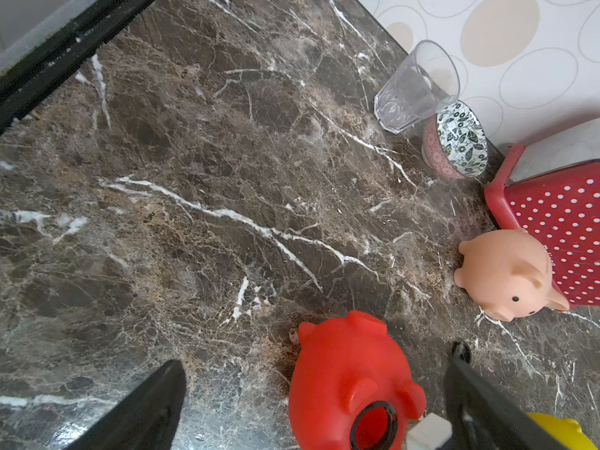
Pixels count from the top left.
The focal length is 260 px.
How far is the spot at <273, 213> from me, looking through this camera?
29.7 cm

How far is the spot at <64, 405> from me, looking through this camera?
20.3 cm

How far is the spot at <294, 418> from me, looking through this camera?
21.2 cm

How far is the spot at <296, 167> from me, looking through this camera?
32.1 cm

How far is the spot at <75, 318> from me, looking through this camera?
21.6 cm

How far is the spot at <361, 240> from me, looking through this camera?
33.9 cm

